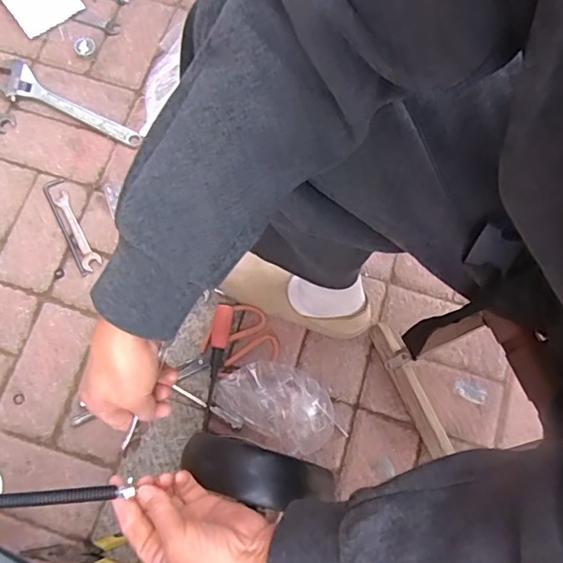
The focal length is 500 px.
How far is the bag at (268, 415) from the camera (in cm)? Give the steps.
Edges: (221, 376), (335, 431)
Physical size across the view ≈ 18.0 cm
Size in pixels = √((335 - 221)² + (431 - 376)²) = 127 px
Distance from the camera = focal length × physical size / size in pixels = 500 × 18.0 / 127 = 70.9 cm
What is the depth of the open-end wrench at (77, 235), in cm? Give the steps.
Edges: (49, 185), (94, 271)
Physical size across the view ≈ 15.6 cm
Size in pixels = √((94 - 49)² + (271 - 185)²) = 97 px
Distance from the camera = focal length × physical size / size in pixels = 500 × 15.6 / 97 = 80.4 cm
